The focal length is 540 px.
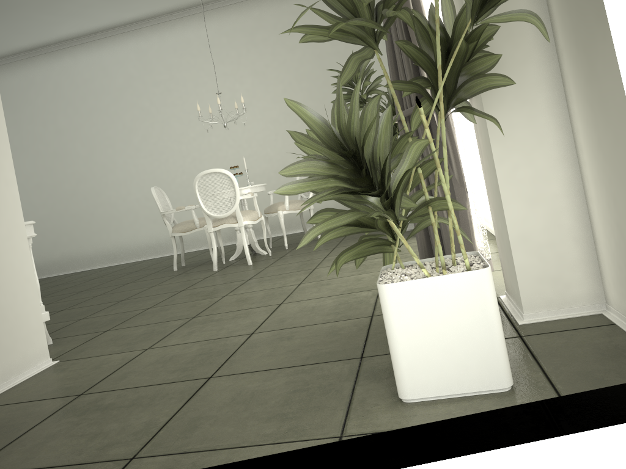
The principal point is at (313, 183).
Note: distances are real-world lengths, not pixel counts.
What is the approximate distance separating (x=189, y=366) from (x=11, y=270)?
3.73 feet

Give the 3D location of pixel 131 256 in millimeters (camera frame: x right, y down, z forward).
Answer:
(-3138, 1270, 9344)

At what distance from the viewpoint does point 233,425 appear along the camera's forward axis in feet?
5.41

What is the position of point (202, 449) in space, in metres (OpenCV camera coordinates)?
(-0.31, 0.75, 1.52)

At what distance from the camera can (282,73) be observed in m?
8.78

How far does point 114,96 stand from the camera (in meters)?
9.32

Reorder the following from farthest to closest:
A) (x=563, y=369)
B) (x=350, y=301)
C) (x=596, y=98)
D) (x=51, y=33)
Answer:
(x=51, y=33) → (x=350, y=301) → (x=596, y=98) → (x=563, y=369)

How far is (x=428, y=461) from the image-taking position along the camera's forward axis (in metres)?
1.42

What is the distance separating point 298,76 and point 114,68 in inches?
128

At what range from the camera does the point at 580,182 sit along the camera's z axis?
2.05 meters

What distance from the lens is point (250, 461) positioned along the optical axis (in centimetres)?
161

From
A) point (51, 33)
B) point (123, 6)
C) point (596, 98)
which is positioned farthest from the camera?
point (51, 33)

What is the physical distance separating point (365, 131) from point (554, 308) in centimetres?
112

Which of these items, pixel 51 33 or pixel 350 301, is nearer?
pixel 350 301

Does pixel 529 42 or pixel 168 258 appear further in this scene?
pixel 168 258

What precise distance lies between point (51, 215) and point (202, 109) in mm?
3382

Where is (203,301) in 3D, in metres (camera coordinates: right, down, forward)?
(-0.80, 0.87, 3.95)

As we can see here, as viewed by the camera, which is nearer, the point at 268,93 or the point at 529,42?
the point at 529,42

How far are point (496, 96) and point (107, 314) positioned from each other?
11.2 feet

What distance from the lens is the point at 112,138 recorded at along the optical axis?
9.35 meters

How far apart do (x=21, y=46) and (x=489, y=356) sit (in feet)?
32.5

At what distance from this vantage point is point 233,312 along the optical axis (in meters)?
3.36

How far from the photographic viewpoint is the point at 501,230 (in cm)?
226
